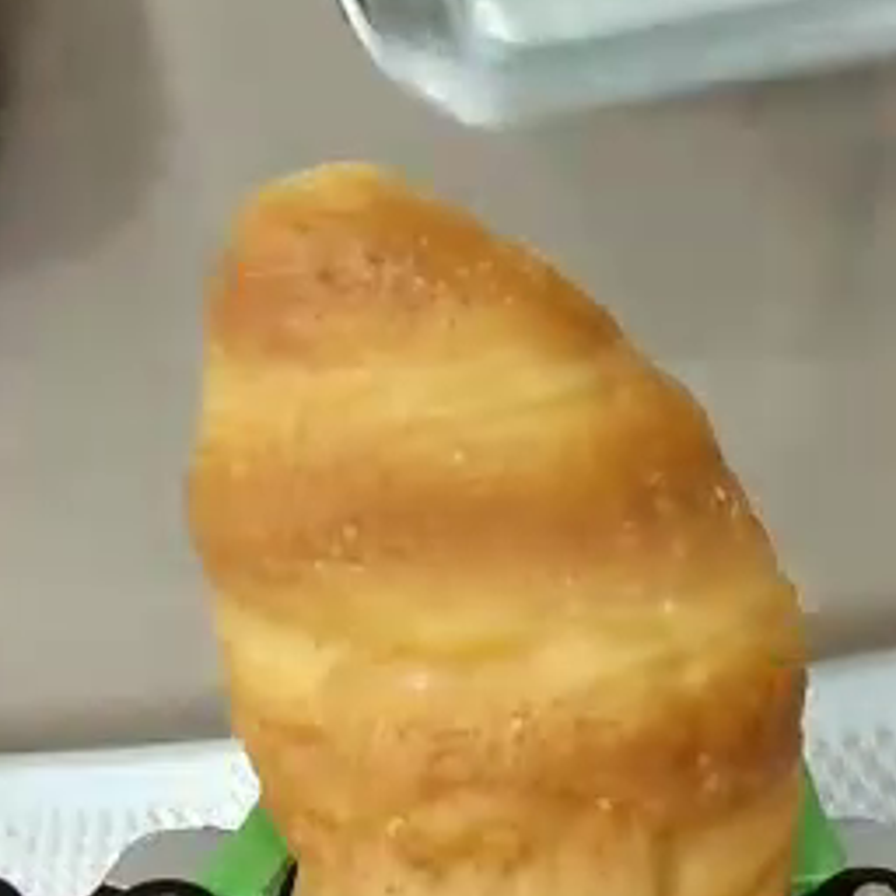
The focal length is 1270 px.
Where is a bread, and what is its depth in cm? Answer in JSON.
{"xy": [505, 603], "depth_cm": 9.3}
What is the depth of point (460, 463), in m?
0.094
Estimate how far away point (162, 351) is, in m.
0.286
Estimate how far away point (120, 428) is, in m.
0.292
